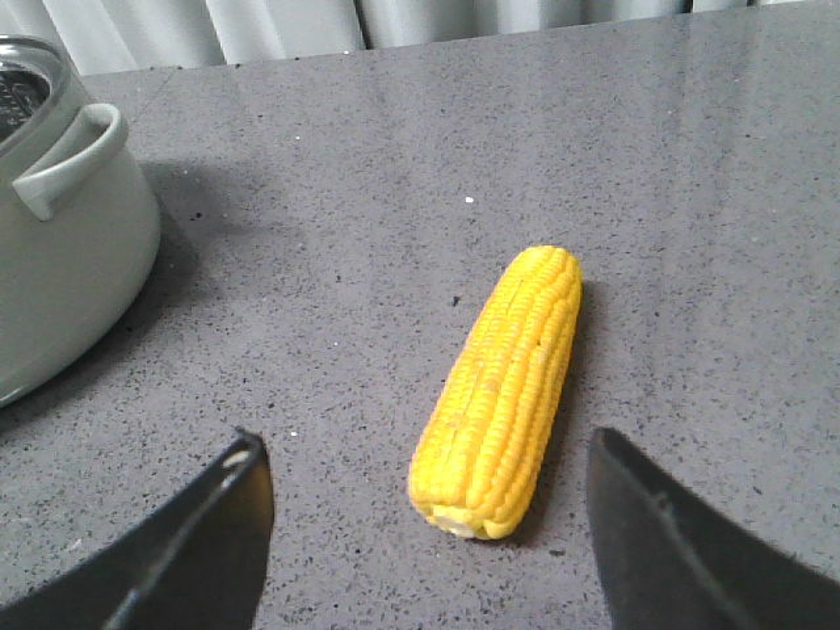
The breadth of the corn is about 4.9 centimeters.
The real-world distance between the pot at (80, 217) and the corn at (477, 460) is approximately 25.3 centimeters.
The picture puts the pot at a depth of 35.1 centimeters.
